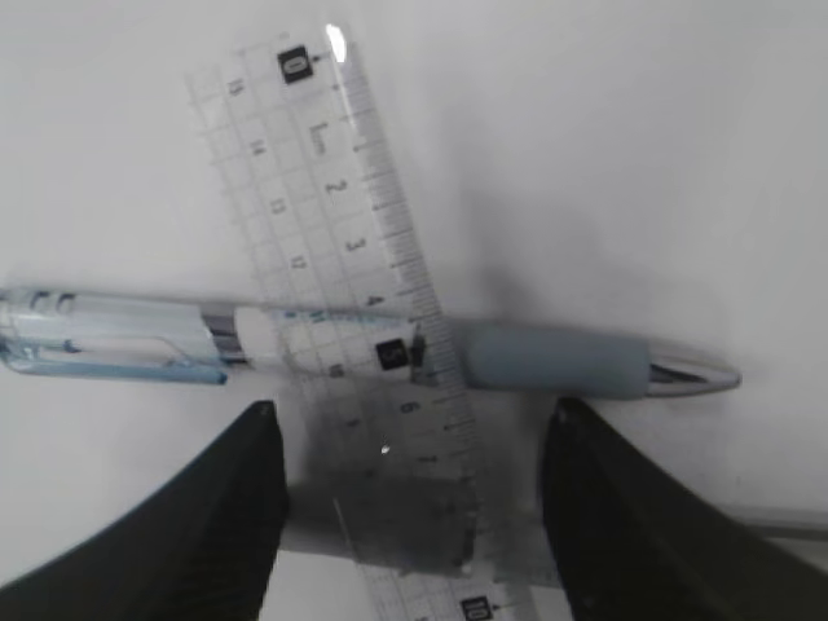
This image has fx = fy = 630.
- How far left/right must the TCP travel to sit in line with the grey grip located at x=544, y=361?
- right 0.9 in
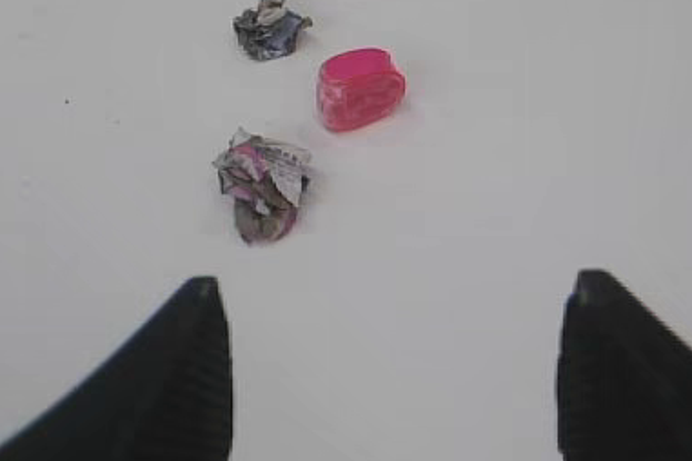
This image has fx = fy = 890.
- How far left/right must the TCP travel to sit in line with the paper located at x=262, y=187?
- left 1.9 in
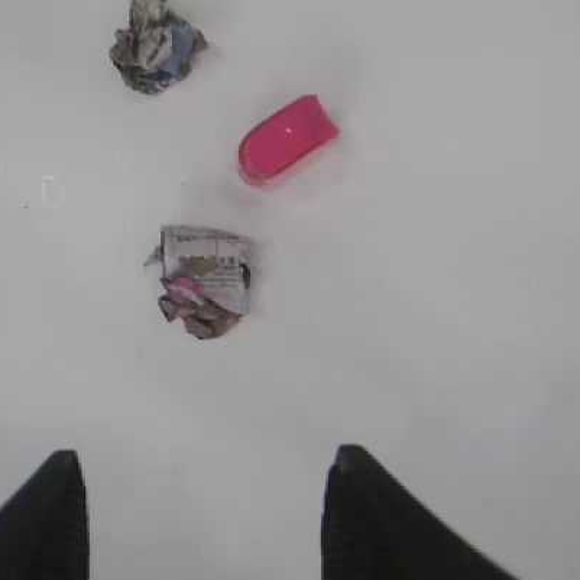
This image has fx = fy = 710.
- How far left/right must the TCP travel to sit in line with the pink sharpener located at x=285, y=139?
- right 1.3 in
